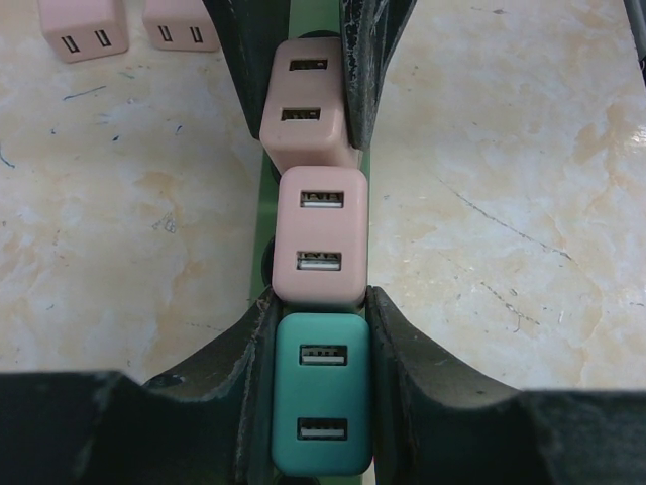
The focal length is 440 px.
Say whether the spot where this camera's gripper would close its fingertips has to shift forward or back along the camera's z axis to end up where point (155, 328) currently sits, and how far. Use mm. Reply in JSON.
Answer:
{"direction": "forward", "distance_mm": 51}

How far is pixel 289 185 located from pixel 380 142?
127mm

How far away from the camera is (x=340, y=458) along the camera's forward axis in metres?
0.10

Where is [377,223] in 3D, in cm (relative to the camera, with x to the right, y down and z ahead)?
(2.8, -0.9, 22.2)

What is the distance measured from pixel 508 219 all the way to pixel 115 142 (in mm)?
214

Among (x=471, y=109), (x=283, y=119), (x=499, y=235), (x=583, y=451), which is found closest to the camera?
(x=583, y=451)

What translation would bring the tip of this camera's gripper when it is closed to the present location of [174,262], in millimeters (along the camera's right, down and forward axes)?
(-73, -10, 63)

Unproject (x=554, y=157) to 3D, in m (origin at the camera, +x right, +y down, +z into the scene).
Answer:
(0.129, -0.047, 0.240)

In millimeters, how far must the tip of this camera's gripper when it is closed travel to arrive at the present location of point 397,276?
72

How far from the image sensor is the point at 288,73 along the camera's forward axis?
136 mm

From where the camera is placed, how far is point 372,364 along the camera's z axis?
0.329 feet

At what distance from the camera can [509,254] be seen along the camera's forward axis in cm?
21.8

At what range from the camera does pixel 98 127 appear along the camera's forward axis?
0.790 ft

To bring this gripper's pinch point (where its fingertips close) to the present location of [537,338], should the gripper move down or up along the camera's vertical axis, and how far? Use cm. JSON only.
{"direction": "down", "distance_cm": 2.6}

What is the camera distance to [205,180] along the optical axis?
23.0 centimetres

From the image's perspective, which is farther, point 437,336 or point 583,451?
point 437,336

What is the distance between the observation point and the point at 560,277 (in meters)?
0.21

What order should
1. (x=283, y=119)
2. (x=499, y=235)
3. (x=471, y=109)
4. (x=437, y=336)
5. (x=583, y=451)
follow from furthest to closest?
(x=471, y=109), (x=499, y=235), (x=437, y=336), (x=283, y=119), (x=583, y=451)

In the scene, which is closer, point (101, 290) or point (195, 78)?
point (101, 290)

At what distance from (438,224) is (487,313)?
0.05m

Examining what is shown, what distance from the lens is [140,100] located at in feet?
0.81

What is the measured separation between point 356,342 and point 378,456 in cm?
2.7

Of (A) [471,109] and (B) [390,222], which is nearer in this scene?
(B) [390,222]

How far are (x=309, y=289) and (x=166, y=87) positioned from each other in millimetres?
190

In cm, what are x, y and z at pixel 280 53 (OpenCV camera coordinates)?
(-1.4, -6.0, 13.9)

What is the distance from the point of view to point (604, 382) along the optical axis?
0.641ft

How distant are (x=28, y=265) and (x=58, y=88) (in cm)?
10.8
